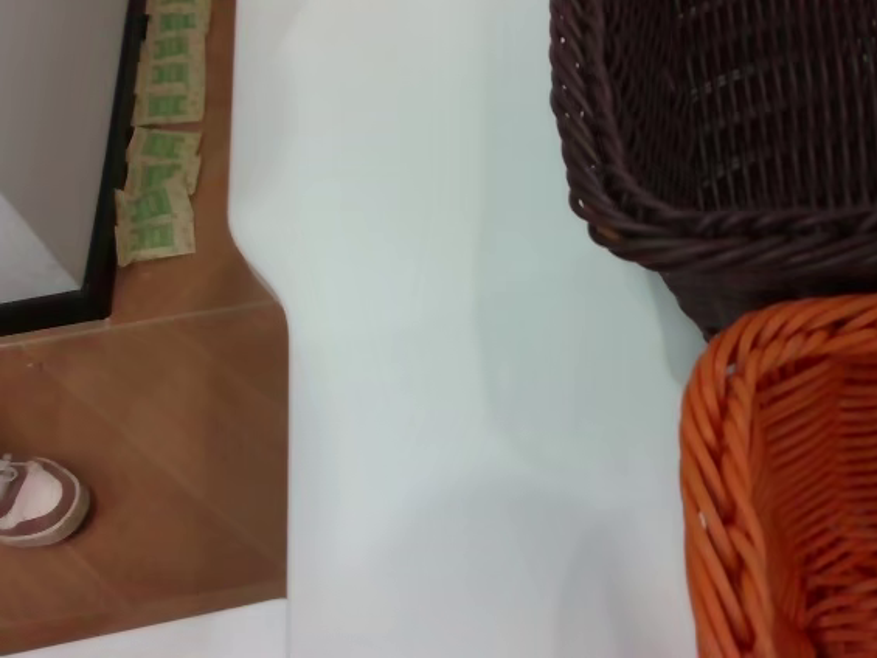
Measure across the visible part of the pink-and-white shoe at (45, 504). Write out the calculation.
Physical size ≈ 10.7 cm
Edge pixels: (45, 458), (45, 545)
Size in pixels = 545 - 458 = 87 px
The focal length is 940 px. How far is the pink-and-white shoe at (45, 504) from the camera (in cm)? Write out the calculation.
Depth = focal length * physical size / size in pixels = 940 * 10.7 / 87 = 115.6 cm
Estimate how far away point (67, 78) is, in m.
1.35
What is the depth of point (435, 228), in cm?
36.2
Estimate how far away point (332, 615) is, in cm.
28.5
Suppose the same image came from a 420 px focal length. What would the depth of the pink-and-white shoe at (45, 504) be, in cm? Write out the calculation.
Depth = focal length * physical size / size in pixels = 420 * 10.7 / 87 = 51.7 cm
